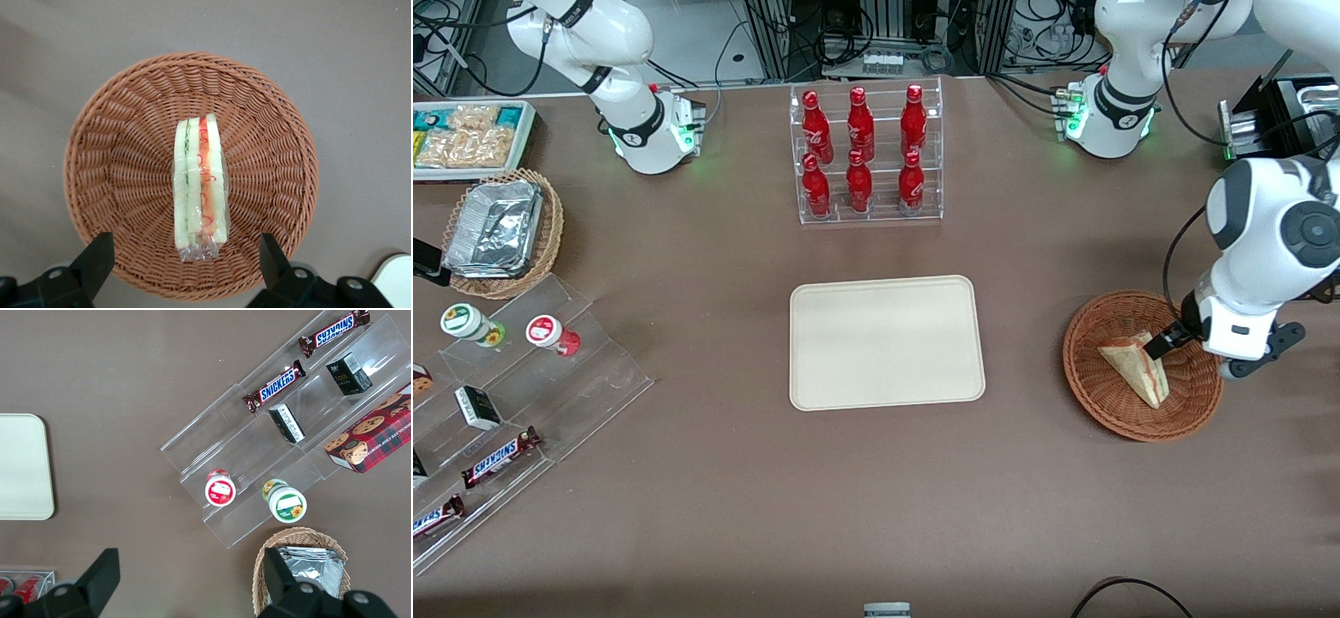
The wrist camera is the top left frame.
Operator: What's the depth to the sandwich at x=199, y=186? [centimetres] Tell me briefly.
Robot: Measured from the camera, the sandwich at x=199, y=186 is 22.7 cm away.
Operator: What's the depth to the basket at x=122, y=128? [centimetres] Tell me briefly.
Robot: Measured from the camera, the basket at x=122, y=128 is 32.0 cm away.
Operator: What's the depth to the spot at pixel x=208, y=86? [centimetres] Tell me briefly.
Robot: Measured from the camera, the spot at pixel x=208, y=86 is 29.6 cm away.
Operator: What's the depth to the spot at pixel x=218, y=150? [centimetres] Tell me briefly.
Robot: Measured from the camera, the spot at pixel x=218, y=150 is 24.1 cm away.
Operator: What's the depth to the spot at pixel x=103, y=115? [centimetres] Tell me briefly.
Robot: Measured from the camera, the spot at pixel x=103, y=115 is 28.8 cm away.
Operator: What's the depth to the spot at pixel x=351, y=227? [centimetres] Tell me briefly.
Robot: Measured from the camera, the spot at pixel x=351, y=227 is 34.2 cm away.
